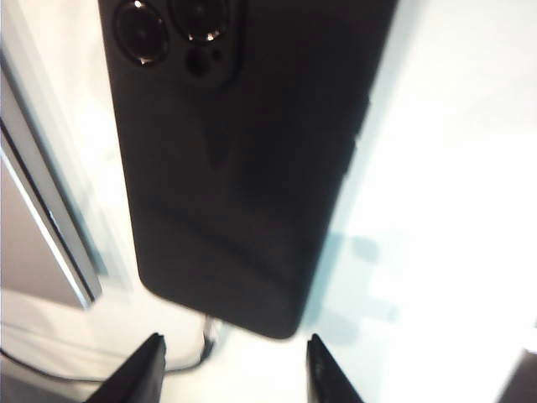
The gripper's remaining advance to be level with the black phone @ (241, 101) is two inches.
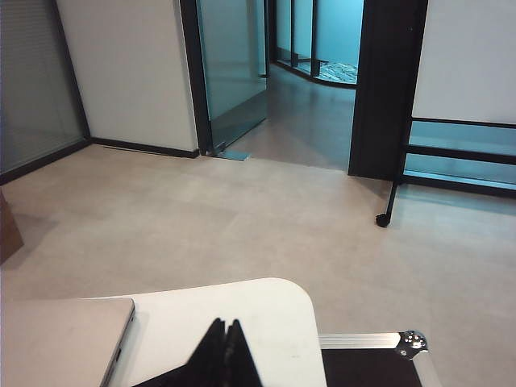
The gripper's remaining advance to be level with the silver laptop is six inches.
